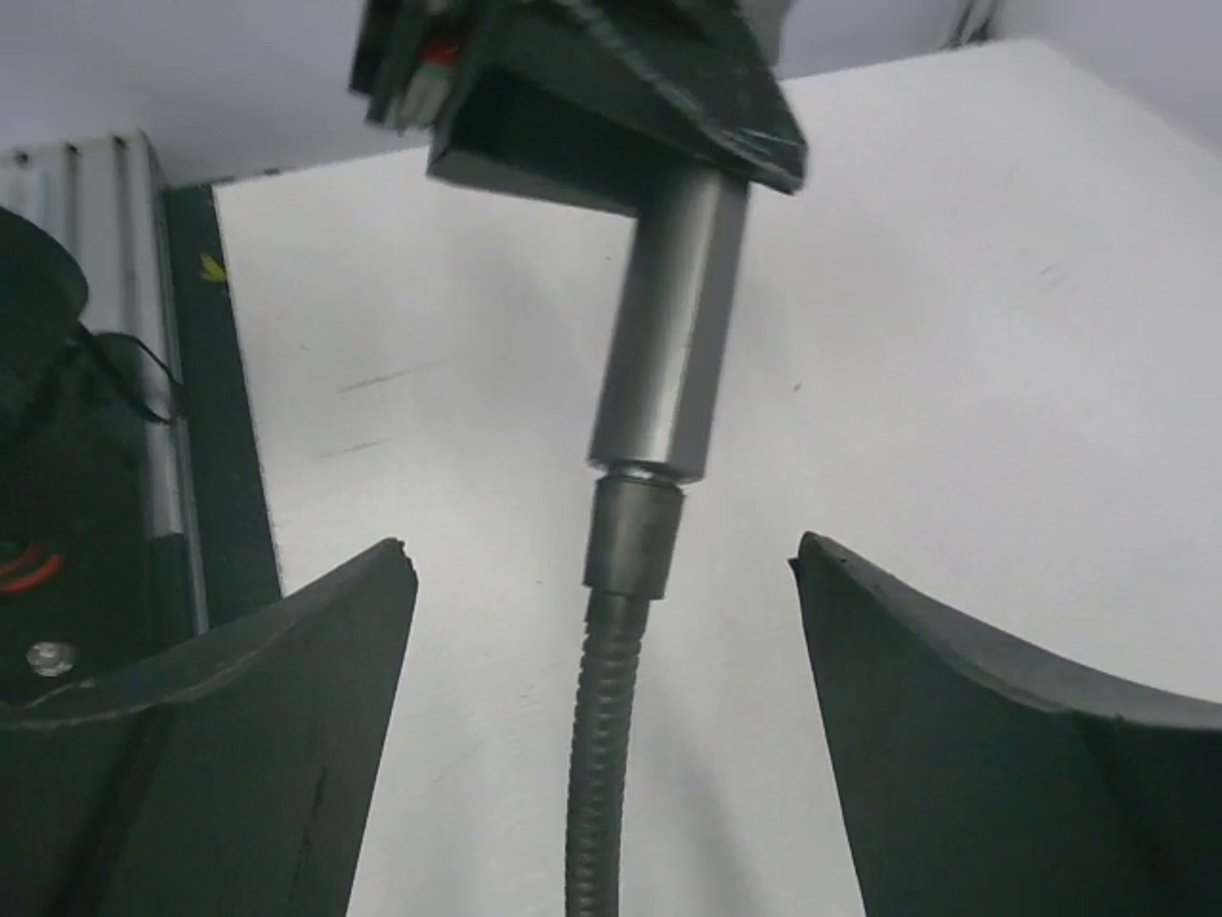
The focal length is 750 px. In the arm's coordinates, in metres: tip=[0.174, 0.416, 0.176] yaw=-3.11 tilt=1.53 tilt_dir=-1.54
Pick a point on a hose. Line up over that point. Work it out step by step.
Hose: pixel (617, 619)
Where the gripper would land: (599, 609)
Gap right in the picture ≈ 0.004 m
Gap up in the picture ≈ -0.004 m
Picture right, in the arm's axes = (cos(yaw), sin(yaw)) = (cos(-3.11), sin(-3.11)) = (-1.000, -0.032)
Picture up, in the arm's axes = (-sin(yaw), cos(yaw)) = (0.032, -1.000)
Move = gap right * picture right + gap up * picture up = 0.004 * (-1.000, -0.032) + (-0.004) * (0.032, -1.000) = (-0.004, 0.004) m
Goal = tip + move = (0.174, 0.416) + (-0.004, 0.004) = (0.170, 0.420) m
Distance to move = sqrt((-0.004)^2 + 0.004^2) = 0.006 m
Lined up before the move (within 0.02 m)? 0.006 < 0.02, so yes
